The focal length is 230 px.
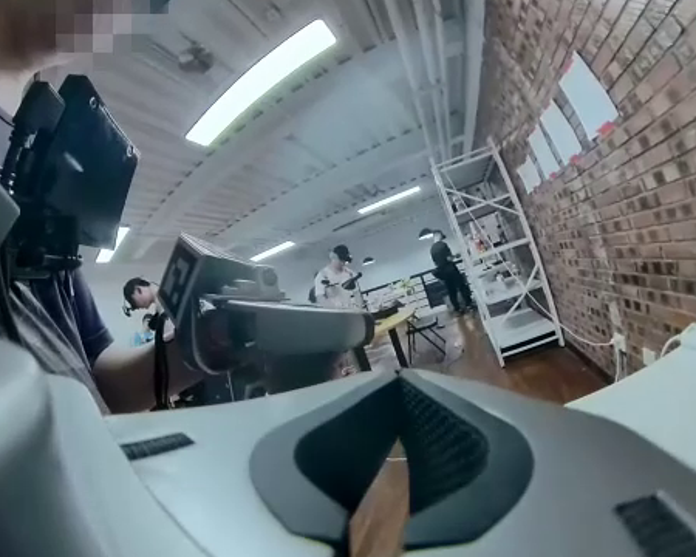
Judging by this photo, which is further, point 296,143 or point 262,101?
point 296,143

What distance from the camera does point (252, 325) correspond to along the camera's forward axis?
0.510 feet

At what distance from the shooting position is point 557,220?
1.03 metres

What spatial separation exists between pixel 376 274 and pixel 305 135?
2813mm

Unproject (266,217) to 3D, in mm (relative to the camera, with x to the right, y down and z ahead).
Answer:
(-1441, -1031, 4021)

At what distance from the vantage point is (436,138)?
2.48m

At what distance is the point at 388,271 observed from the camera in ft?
14.57

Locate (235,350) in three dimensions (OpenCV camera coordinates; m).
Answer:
(-0.081, 0.052, 0.166)

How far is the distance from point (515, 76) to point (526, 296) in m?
2.31

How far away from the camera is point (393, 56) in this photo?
4.658ft

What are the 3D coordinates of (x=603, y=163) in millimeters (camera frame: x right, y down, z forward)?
(948, -420, 480)

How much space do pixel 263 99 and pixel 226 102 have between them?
870 mm

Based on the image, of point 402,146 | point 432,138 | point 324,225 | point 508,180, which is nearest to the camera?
point 508,180

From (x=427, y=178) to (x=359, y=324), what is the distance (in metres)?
4.16

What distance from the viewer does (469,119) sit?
199.4 centimetres

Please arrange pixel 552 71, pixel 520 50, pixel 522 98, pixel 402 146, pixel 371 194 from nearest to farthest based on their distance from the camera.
pixel 552 71 → pixel 520 50 → pixel 522 98 → pixel 402 146 → pixel 371 194

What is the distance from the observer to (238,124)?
2.04 meters

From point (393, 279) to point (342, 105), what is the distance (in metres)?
3.10

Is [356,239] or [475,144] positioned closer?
[475,144]

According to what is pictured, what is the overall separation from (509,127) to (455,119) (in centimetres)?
148.9

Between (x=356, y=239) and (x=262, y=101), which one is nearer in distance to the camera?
(x=262, y=101)

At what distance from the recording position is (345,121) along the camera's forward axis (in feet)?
7.77

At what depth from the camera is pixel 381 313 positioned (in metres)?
2.05
